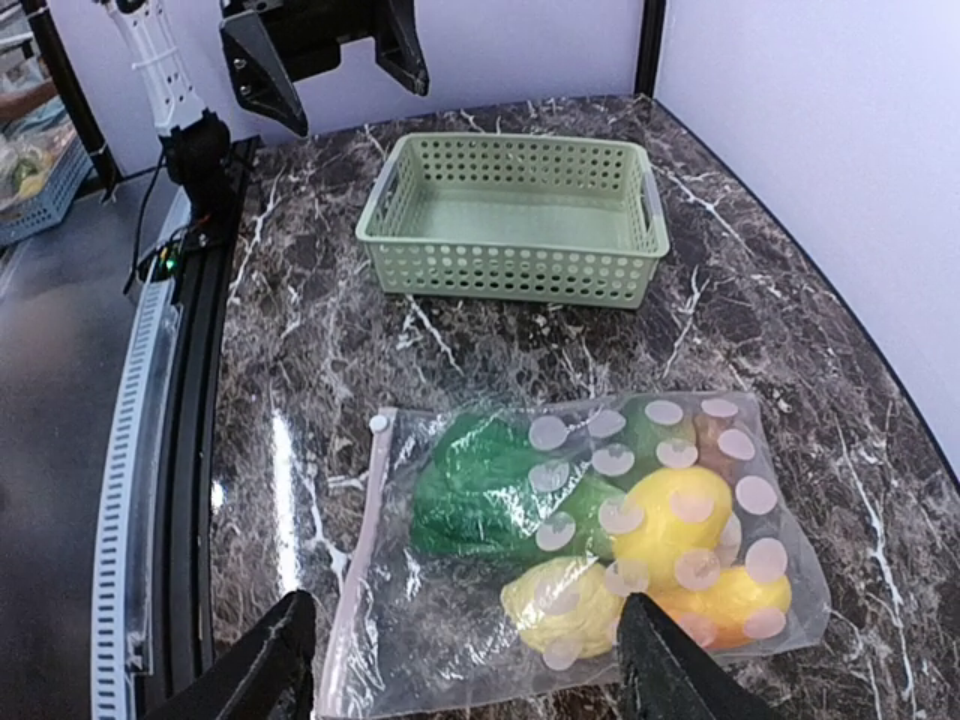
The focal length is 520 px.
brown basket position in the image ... not found
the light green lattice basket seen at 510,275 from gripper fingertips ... 0.418m
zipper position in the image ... 356,563
